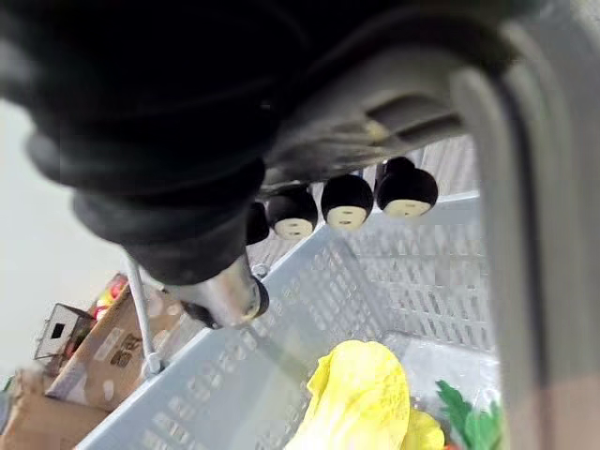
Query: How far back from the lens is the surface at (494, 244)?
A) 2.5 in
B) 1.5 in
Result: A) 2.5 in
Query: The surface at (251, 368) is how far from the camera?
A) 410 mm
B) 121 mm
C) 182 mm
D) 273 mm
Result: D) 273 mm
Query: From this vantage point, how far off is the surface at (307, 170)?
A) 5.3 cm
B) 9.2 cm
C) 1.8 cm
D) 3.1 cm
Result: B) 9.2 cm
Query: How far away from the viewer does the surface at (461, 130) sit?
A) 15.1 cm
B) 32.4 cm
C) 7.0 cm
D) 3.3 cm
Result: C) 7.0 cm
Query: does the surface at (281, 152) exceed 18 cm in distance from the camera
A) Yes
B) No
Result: B) No
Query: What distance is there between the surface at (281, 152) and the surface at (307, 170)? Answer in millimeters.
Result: 16 mm
